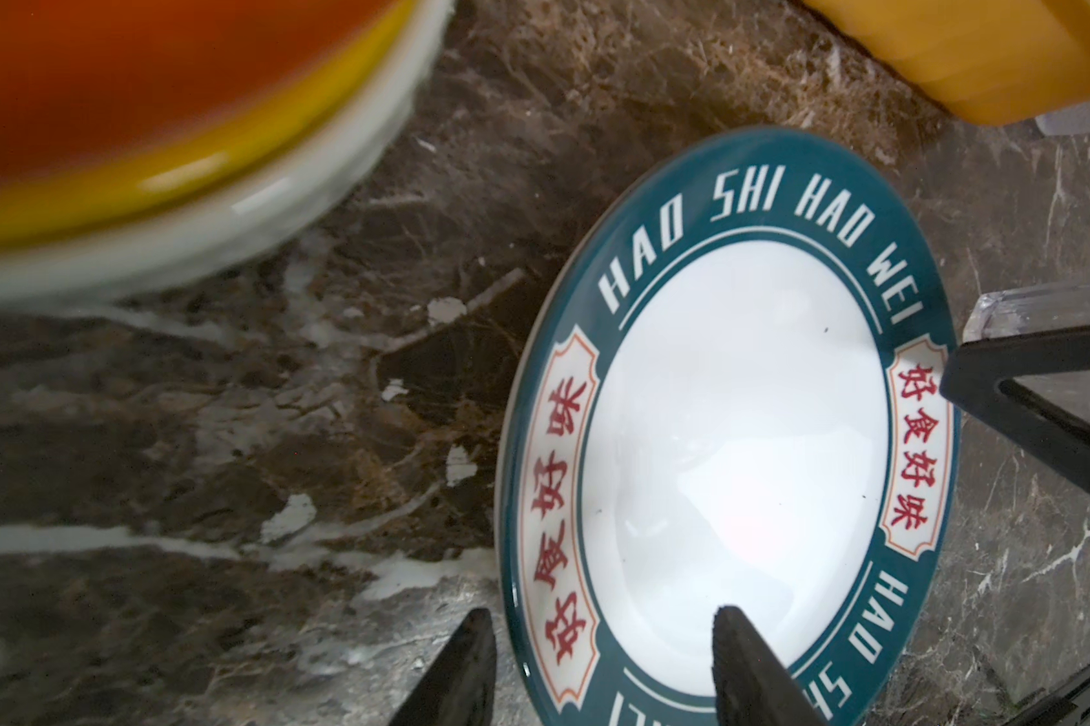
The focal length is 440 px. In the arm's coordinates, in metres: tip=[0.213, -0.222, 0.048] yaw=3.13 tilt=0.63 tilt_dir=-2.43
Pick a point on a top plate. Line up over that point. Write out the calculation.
Top plate: pixel (730, 442)
Going straight down, the gripper lands at: (564, 601)
Offset right in the picture: about 0.068 m
Offset up in the picture: about 0.029 m
Picture right, in the arm's axes = (cos(yaw), sin(yaw)) = (cos(3.13), sin(3.13)) = (-1.000, 0.012)
Picture up, in the arm's axes = (-sin(yaw), cos(yaw)) = (-0.012, -1.000)
Move = offset right * picture right + offset up * picture up = 0.068 * (-1.000, 0.012) + 0.029 * (-0.012, -1.000) = (-0.068, -0.028) m
New position = tip + move = (0.213, -0.222) + (-0.068, -0.028) = (0.145, -0.250) m
Distance to move = sqrt((-0.068)^2 + (-0.028)^2) = 0.074 m
Lined up before moving (within 0.02 m)? 0.074 >= 0.02, so no
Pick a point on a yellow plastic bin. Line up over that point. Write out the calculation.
Yellow plastic bin: pixel (1010, 60)
Going straight down, the gripper lands at: (564, 601)
Offset right in the picture: about 0.168 m
Offset up in the picture: about 0.157 m
Picture right, in the arm's axes = (cos(yaw), sin(yaw)) = (cos(3.13), sin(3.13)) = (-1.000, 0.012)
Picture up, in the arm's axes = (-sin(yaw), cos(yaw)) = (-0.012, -1.000)
Move = offset right * picture right + offset up * picture up = 0.168 * (-1.000, 0.012) + 0.157 * (-0.012, -1.000) = (-0.170, -0.155) m
New position = tip + move = (0.213, -0.222) + (-0.170, -0.155) = (0.043, -0.377) m
Distance to move = sqrt((-0.170)^2 + (-0.155)^2) = 0.230 m
Lined up before moving (within 0.02 m)? 0.230 >= 0.02, so no
